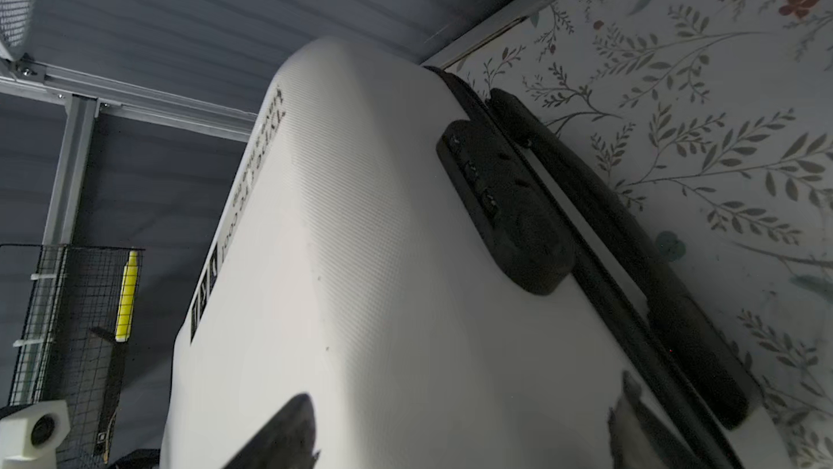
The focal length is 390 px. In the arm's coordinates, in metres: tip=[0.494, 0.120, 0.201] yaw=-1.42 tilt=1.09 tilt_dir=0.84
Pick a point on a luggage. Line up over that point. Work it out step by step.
Luggage: pixel (394, 181)
Spot straight below the gripper: (729, 358)
Error right in the picture ≈ -0.043 m
Error up in the picture ≈ 0.068 m
Picture right, in the arm's axes = (cos(yaw), sin(yaw)) = (cos(-1.42), sin(-1.42)) = (0.150, -0.989)
Picture up, in the arm's axes = (-sin(yaw), cos(yaw)) = (0.989, 0.150)
Move = error right × picture right + error up × picture up = -0.043 × (0.150, -0.989) + 0.068 × (0.989, 0.150) = (0.061, 0.053) m
Goal = tip + move = (0.494, 0.120) + (0.061, 0.053) = (0.555, 0.173) m
Distance to move = √(0.061² + 0.053²) = 0.081 m
Lined up to begin with (within 0.02 m)? 0.081 ≥ 0.02, so no
